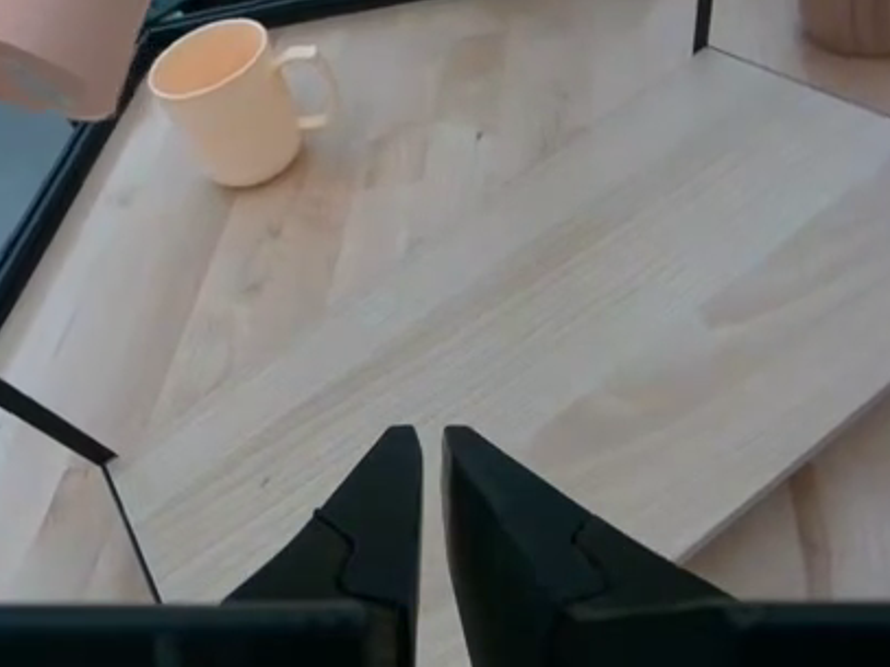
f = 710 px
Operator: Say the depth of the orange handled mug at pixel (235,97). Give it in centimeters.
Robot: 45.4 cm.
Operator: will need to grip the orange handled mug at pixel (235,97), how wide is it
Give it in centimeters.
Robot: 10.3 cm.
